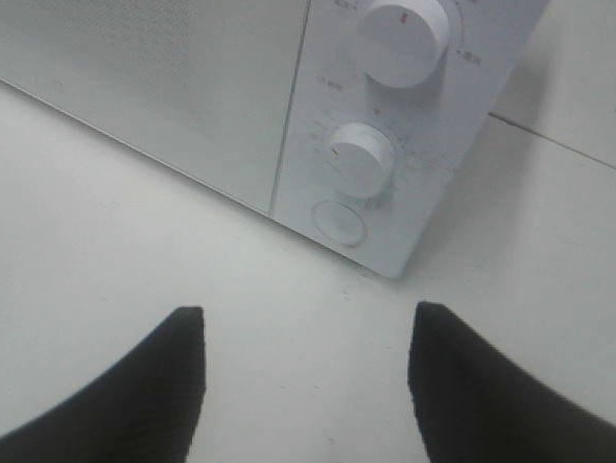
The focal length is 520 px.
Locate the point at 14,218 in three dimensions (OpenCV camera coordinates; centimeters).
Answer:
(-19.2, -0.8, 34.4)

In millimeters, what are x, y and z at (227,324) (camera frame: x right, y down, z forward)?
(-50, 58, 328)

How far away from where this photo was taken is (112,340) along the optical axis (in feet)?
1.01

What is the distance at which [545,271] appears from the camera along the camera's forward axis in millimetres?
402

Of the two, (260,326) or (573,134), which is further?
(573,134)

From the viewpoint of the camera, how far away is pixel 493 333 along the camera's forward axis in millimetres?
359

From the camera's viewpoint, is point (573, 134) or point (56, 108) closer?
point (56, 108)

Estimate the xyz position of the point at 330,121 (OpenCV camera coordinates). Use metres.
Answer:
(0.012, -0.058, 0.276)

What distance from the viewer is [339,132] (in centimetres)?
27.1

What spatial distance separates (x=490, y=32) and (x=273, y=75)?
0.364 ft

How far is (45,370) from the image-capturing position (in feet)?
0.96

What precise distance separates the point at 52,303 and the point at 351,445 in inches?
7.58

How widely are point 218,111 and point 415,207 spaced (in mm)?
128

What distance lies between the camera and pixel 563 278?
0.40 metres

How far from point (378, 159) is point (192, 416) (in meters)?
0.18

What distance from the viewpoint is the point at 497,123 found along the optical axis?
50.4 centimetres

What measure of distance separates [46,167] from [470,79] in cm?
29.6

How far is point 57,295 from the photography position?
0.32 m

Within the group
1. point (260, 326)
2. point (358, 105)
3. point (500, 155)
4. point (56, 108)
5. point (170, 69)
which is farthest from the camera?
point (500, 155)

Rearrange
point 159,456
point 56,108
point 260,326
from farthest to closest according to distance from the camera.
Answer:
point 56,108 → point 260,326 → point 159,456

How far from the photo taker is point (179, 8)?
0.879 feet

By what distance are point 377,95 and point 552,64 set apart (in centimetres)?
43.3
